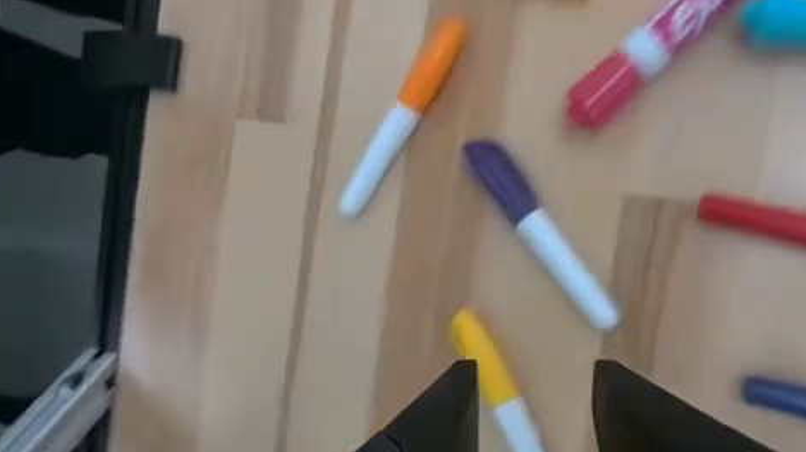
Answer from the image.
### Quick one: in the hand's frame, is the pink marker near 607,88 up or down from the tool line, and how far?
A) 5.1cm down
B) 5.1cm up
B

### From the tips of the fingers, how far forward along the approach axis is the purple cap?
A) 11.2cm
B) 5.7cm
A

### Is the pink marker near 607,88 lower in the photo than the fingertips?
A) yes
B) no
B

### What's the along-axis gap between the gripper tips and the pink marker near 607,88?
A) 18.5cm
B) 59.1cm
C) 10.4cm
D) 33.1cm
C

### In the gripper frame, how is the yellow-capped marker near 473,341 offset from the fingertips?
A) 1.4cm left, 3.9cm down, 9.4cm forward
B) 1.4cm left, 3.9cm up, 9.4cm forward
A

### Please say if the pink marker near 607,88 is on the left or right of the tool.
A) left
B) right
B

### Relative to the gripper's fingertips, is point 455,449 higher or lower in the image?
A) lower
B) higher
A

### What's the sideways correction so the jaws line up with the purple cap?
0.5cm left

